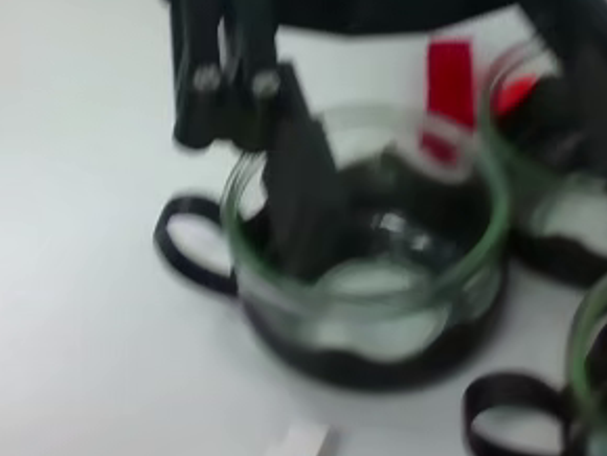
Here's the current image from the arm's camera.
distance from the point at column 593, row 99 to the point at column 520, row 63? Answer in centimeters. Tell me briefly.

9.9 cm or so.

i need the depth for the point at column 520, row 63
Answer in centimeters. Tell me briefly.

Maybe 37.2 cm.

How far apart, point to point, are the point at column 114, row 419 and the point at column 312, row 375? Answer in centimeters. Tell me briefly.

Somewhere around 5.4 cm.

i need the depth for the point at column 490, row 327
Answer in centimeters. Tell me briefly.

Approximately 34.0 cm.

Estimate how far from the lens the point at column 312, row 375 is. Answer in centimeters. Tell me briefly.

Roughly 34.1 cm from the viewpoint.

